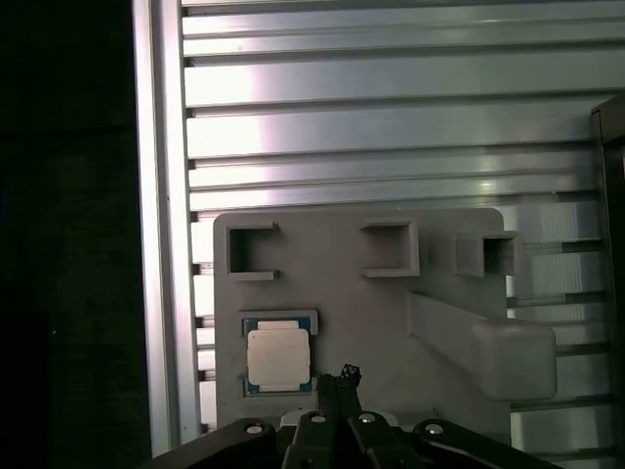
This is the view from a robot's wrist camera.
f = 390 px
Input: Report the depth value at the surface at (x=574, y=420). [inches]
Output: Close to 11.6 in.
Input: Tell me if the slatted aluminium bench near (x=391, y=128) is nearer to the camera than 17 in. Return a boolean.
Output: true
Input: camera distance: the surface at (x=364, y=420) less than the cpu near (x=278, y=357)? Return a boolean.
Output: true
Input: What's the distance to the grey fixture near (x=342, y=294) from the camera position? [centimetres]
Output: That's 28.6 cm.
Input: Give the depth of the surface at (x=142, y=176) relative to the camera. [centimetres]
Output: Roughly 29.2 cm from the viewpoint.
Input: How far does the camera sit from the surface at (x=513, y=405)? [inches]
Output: Roughly 11.6 in from the viewpoint.
